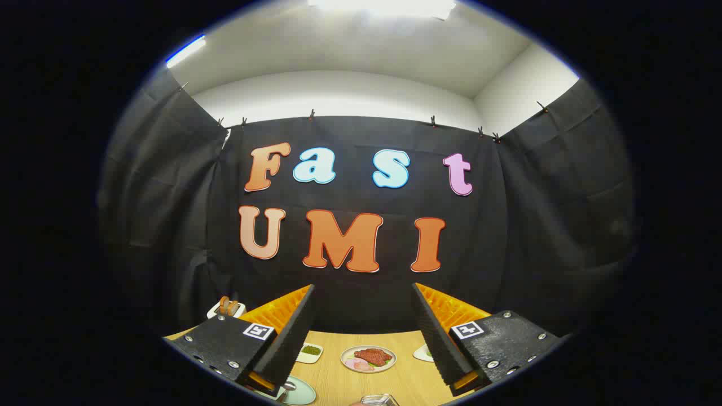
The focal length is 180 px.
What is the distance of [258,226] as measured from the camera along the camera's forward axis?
833 mm

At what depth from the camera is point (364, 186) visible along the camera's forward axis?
87.9cm

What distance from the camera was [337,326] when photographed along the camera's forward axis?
756 millimetres

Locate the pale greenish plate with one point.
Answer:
(300,391)

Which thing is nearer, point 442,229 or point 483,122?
point 442,229

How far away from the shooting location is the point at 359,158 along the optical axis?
90.9cm

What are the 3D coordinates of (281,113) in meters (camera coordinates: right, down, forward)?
(-0.686, -0.908, 1.188)

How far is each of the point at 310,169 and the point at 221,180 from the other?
0.603 m

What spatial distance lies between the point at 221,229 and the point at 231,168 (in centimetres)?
42.0

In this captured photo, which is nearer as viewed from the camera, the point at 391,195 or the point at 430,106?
the point at 391,195

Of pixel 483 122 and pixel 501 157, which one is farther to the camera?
pixel 483 122

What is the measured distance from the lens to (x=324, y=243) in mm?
821

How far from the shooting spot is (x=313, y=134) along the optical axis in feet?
3.092

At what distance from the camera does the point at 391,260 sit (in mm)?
825

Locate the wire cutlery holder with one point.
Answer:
(379, 400)

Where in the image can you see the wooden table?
(333,383)

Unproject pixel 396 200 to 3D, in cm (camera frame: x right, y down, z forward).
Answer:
(14.9, -5.5, 87.6)

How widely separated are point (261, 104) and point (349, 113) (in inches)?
32.43

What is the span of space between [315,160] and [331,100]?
870 mm

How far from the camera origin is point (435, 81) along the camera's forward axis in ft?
4.728

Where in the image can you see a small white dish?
(311, 351)
